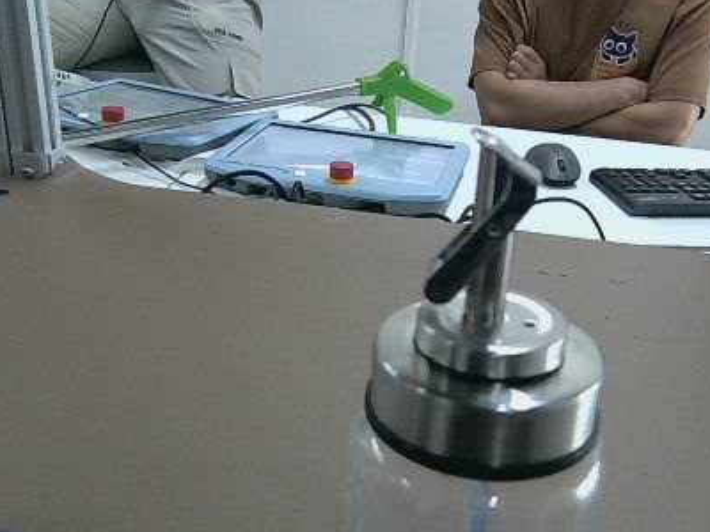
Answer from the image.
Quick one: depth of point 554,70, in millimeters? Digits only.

1533

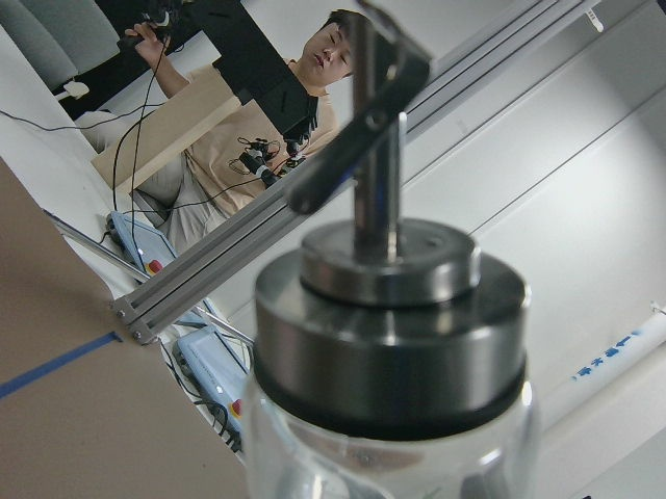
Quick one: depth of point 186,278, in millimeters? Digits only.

596

